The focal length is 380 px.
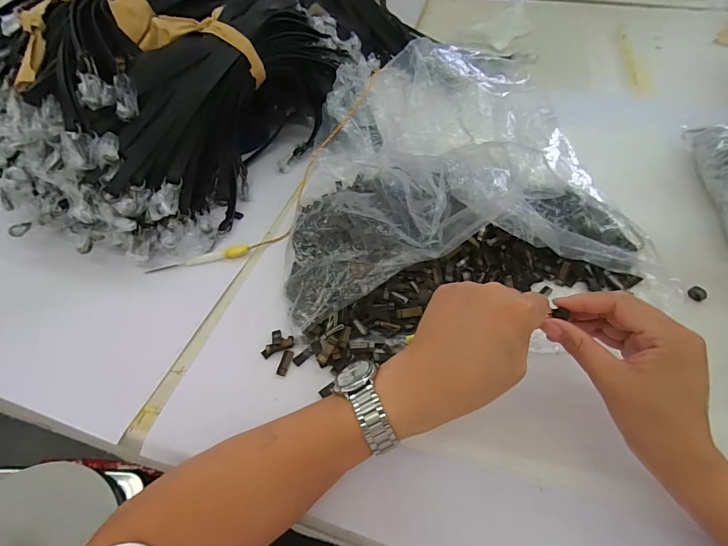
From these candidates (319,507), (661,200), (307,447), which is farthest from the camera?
(661,200)

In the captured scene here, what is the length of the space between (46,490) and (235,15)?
2.454 feet

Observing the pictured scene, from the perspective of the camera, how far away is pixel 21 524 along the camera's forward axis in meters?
0.54

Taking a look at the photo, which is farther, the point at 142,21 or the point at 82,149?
the point at 142,21

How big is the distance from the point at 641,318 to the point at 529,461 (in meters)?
0.16

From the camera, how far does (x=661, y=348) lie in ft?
0.90

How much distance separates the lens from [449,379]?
0.933 feet

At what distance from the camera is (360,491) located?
1.094 feet

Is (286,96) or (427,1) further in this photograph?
(427,1)

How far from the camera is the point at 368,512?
0.33 metres

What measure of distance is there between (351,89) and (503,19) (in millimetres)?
518

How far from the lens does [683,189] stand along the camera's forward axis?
1.791 ft

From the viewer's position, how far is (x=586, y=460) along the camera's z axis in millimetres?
331

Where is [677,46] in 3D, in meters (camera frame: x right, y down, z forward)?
(0.683, -0.495, 0.838)

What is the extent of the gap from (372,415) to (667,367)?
8.26 inches

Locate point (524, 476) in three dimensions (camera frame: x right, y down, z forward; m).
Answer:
(0.140, 0.178, 0.336)

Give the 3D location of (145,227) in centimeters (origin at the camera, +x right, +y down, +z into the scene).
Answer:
(-27.6, -5.7, 48.5)

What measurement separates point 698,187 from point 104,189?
30.84 inches

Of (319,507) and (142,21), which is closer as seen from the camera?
(319,507)

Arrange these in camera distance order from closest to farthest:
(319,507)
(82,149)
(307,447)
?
(307,447) < (319,507) < (82,149)

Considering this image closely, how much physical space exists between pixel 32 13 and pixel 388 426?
26.39 inches

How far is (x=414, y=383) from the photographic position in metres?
0.29

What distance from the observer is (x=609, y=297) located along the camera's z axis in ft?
0.99
